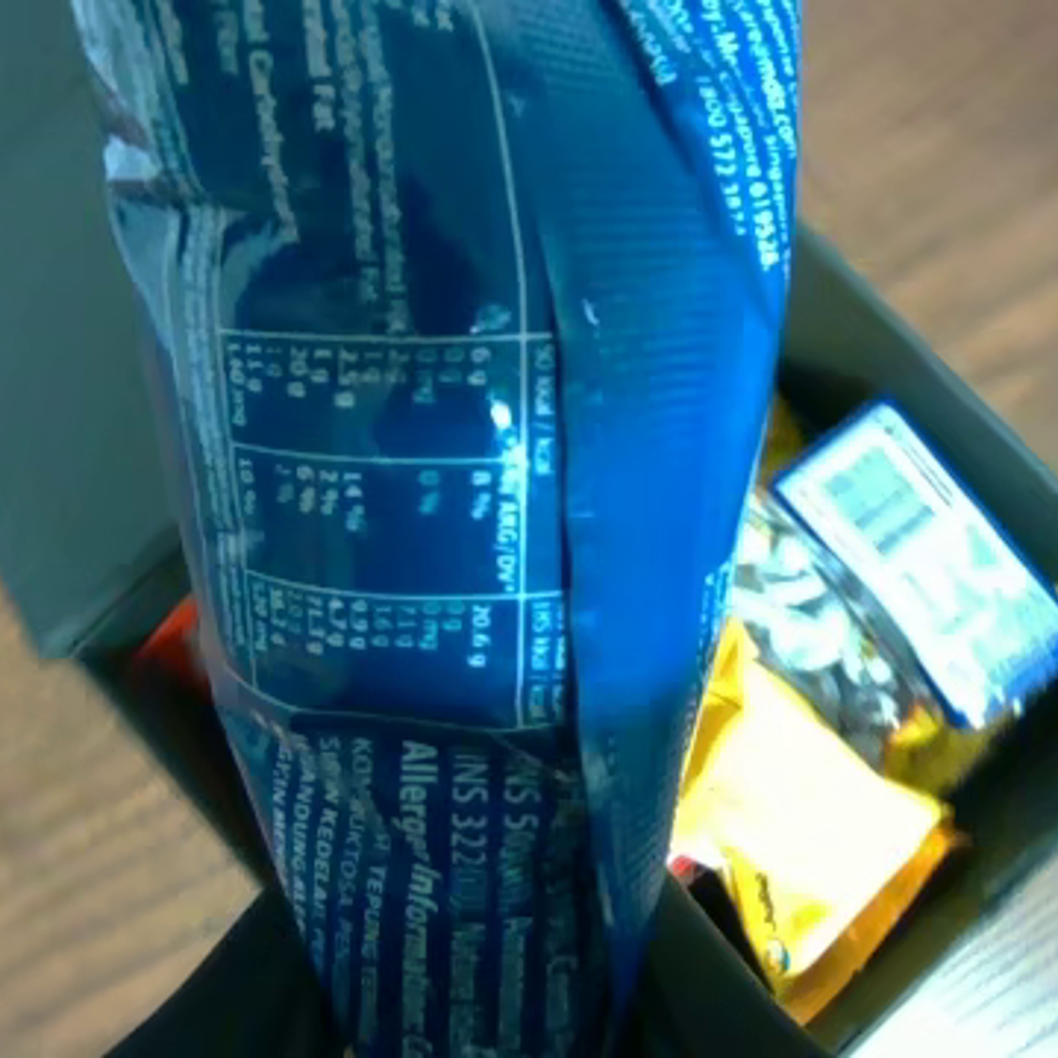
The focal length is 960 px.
When the dark blue packet at column 451, row 192 and the yellow packet at column 824, row 841 are compared by distance to the camera, the closer is the dark blue packet.
The estimated length of the white barcode packet at column 994, row 633 is 3.0 inches.
The real-world width of the white barcode packet at column 994, row 633 is close to 1.3 inches.
Measured point to point, the white barcode packet at column 994, row 633 and the dark blue packet at column 451, row 192 are 8.4 inches apart.
